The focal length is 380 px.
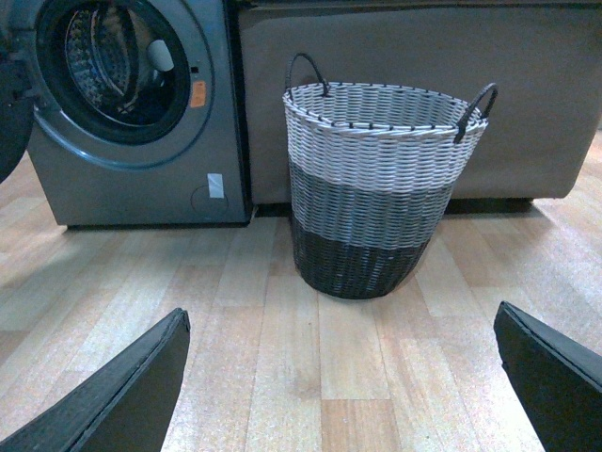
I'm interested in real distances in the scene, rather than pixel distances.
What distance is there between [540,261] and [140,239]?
1.101 meters

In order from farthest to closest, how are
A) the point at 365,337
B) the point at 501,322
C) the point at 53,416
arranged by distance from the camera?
the point at 365,337, the point at 501,322, the point at 53,416

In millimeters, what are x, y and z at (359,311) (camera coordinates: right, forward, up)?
(131, 841, -181)

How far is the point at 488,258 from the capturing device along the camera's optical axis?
100.0cm

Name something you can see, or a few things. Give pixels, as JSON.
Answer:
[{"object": "washing machine", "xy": [142, 180]}]

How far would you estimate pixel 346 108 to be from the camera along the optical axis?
0.935m

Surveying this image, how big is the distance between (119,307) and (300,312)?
1.370 ft

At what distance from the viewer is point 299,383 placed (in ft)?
2.243

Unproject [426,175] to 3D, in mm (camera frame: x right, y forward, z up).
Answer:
(238, 711, 104)

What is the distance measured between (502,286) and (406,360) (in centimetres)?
35.0

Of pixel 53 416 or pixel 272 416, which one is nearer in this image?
pixel 53 416

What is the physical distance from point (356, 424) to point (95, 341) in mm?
551

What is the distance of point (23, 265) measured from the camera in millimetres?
1003

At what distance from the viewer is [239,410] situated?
63.7cm

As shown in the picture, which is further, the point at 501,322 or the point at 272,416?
the point at 272,416

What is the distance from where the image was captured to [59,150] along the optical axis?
0.983 m

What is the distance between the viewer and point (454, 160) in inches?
27.44

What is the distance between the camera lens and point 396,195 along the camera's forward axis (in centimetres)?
70.7
